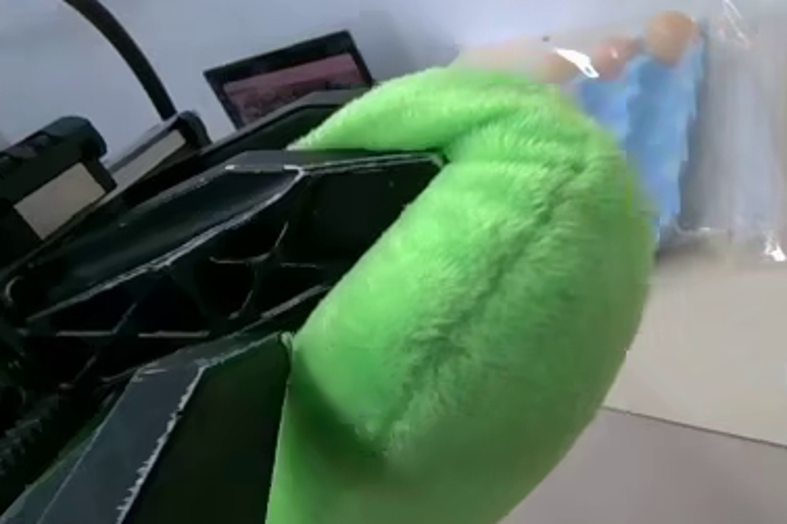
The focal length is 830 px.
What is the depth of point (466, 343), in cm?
9.5
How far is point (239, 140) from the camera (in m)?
0.16
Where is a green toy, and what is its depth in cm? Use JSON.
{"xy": [458, 360], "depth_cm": 9.6}
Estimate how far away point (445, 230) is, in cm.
9.8
